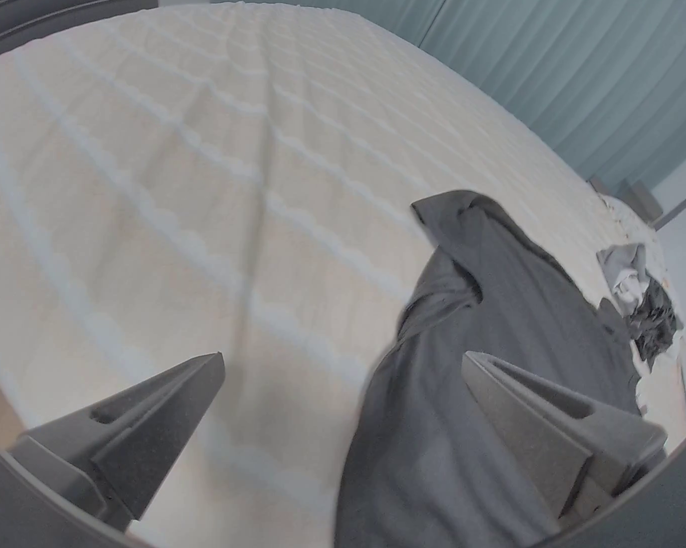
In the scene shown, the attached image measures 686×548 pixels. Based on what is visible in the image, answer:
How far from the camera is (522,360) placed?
0.223 metres

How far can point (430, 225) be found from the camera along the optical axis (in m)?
0.250

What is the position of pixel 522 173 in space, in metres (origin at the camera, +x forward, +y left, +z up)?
(0.488, -0.409, 0.213)

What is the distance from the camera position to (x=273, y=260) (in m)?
0.177

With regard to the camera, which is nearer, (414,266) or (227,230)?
(227,230)

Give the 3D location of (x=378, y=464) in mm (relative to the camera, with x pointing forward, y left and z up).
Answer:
(136, -21, -112)

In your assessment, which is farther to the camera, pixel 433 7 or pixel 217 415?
pixel 433 7

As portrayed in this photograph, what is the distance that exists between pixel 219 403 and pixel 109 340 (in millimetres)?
71

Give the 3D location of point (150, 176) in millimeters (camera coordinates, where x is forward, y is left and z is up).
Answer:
(162, 149, 70)

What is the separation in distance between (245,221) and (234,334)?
8.1cm

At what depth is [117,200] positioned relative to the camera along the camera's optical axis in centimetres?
14.4

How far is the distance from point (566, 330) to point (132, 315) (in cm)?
43.3

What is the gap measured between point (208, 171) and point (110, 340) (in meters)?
0.142

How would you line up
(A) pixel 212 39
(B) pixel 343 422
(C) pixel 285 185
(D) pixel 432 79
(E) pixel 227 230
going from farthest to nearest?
1. (D) pixel 432 79
2. (A) pixel 212 39
3. (C) pixel 285 185
4. (E) pixel 227 230
5. (B) pixel 343 422

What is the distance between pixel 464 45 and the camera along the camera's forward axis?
96.5 centimetres

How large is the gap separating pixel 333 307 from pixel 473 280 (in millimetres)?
146

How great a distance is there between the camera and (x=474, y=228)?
10.74 inches

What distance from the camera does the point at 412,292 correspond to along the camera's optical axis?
0.705 feet

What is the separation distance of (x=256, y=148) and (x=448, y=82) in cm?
80.8

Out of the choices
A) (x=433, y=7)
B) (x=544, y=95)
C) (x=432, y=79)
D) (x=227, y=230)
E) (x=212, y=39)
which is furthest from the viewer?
(x=544, y=95)

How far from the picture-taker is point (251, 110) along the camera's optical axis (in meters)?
0.233

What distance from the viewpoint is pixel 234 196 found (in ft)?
0.603

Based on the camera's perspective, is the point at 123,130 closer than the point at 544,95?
Yes
